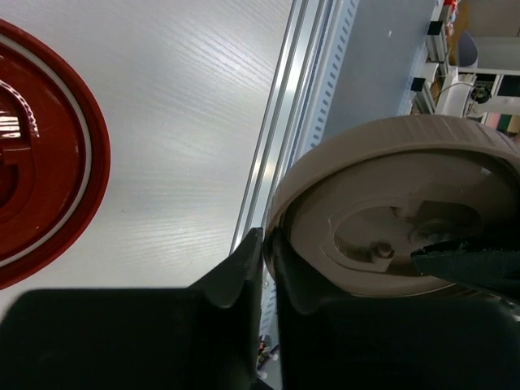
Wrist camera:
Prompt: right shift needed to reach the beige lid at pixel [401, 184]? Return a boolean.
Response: true

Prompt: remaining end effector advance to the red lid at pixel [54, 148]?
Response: roughly 1.4 inches

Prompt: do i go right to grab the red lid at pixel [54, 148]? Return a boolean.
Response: false

